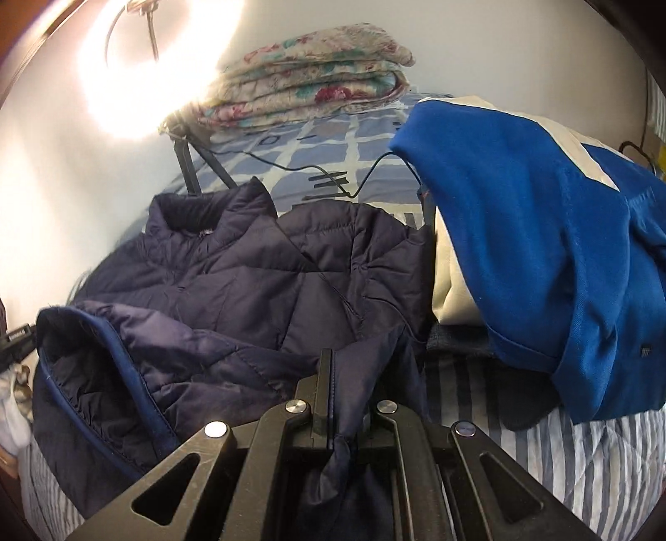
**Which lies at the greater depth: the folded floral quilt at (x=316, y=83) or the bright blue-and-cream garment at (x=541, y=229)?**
the folded floral quilt

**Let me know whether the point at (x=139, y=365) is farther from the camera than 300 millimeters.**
no

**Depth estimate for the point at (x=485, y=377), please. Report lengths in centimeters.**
roughly 14.0 centimeters

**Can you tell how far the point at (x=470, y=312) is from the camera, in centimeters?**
roughly 10.7 centimeters

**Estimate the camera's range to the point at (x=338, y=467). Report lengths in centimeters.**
roughly 6.6 centimeters

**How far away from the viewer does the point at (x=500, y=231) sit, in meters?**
roughly 0.099 meters

